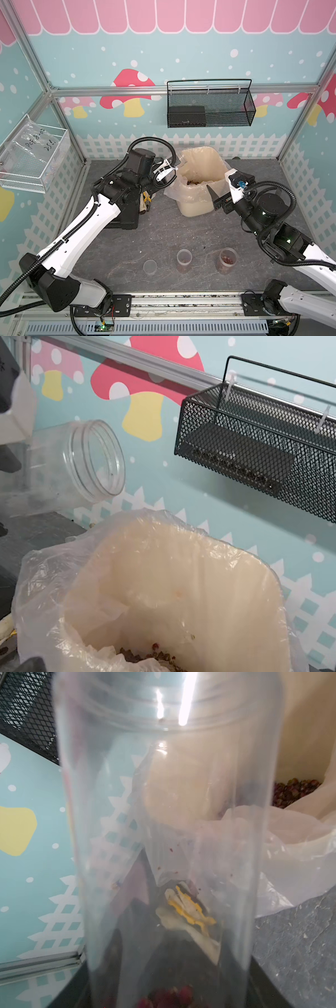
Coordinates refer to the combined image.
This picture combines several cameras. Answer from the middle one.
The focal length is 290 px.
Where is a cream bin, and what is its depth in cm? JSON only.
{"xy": [271, 622], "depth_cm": 30.9}
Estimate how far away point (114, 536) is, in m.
0.332
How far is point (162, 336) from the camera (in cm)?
58.6
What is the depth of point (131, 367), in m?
0.634
